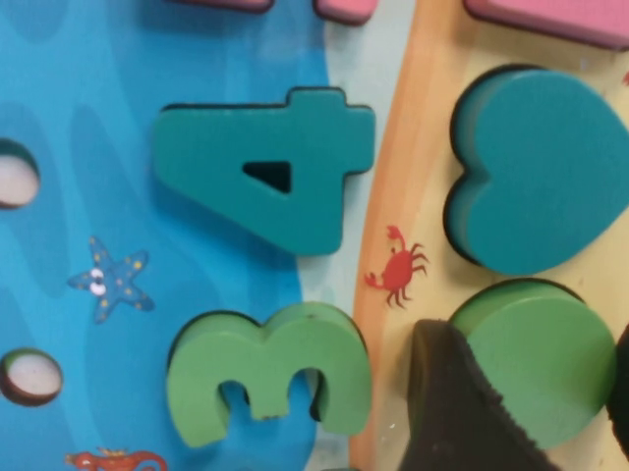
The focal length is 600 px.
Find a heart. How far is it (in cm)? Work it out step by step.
Pixel: (543, 168)
Endpoints: (531, 274), (546, 69)
Apparent span = √((546 − 531)² + (274 − 69)²) = 206 px
True span ≈ 3.5 cm
Distance = focal length × true span ÷ apparent span = 600 × 3.5 ÷ 206 = 10.2 cm
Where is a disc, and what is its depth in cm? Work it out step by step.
Pixel: (539, 358)
Endpoints: (501, 283), (591, 420)
Apparent span = √((591 − 501)² + (420 − 283)²) = 164 px
True span ≈ 3.3 cm
Distance = focal length × true span ÷ apparent span = 600 × 3.3 ÷ 164 = 12.1 cm
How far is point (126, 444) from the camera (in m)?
0.116
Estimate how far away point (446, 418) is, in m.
0.077
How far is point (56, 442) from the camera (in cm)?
11.4
